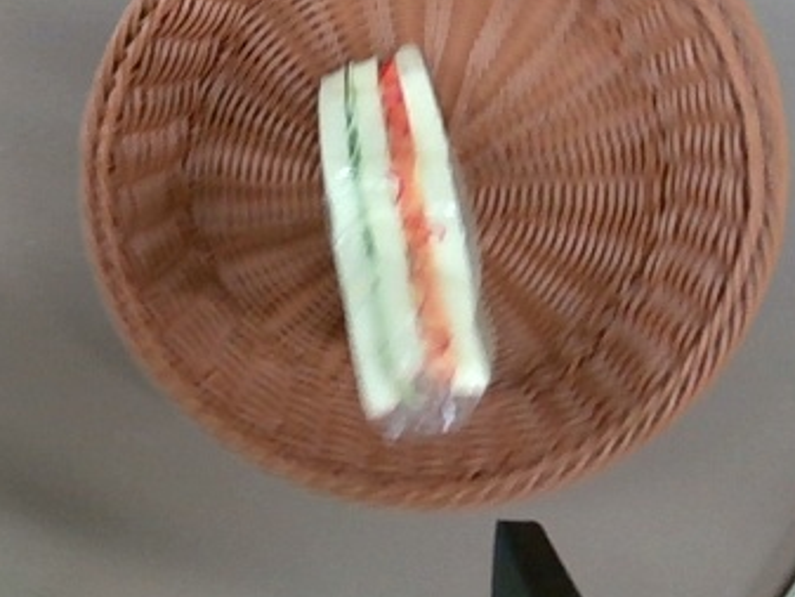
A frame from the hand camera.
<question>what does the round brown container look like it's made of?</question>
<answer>It looks like woven wicker or a wicker-style plastic.</answer>
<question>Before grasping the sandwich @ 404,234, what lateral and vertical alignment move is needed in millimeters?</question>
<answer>right 54, up 22</answer>
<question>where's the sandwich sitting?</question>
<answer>The sandwich is inside the brown woven basket.</answer>
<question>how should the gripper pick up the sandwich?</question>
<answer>gently by the sides, don't squash it</answer>
